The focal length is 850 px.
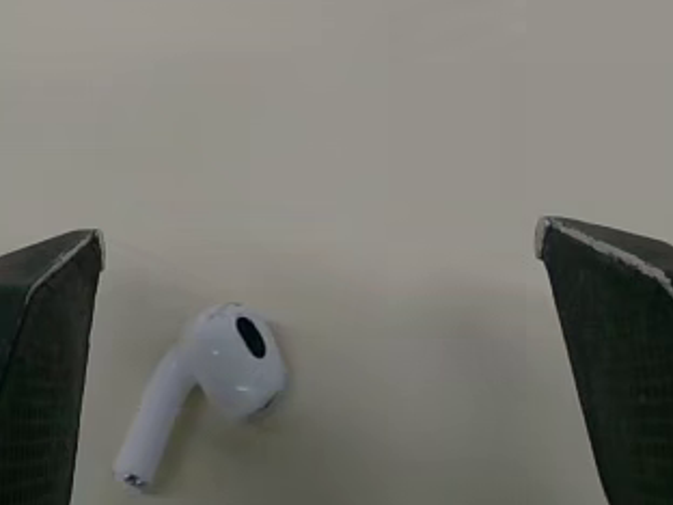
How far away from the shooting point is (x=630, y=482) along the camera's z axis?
0.085 m

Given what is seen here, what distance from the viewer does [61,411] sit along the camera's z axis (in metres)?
0.082

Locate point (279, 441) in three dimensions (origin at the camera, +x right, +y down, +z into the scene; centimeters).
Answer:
(-0.9, 2.8, 13.0)

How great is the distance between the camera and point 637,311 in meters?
0.082

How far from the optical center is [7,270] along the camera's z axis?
80 mm

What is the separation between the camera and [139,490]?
0.124 metres

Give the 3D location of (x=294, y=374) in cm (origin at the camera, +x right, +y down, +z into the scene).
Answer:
(-0.7, 1.9, 13.6)

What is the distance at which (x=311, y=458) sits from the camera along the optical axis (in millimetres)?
129

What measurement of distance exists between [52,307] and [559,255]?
58 mm

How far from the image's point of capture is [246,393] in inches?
5.09

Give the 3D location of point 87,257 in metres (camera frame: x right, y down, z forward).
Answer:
(-0.029, 0.001, 0.098)

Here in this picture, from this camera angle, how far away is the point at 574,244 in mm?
98

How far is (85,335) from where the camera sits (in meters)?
0.097
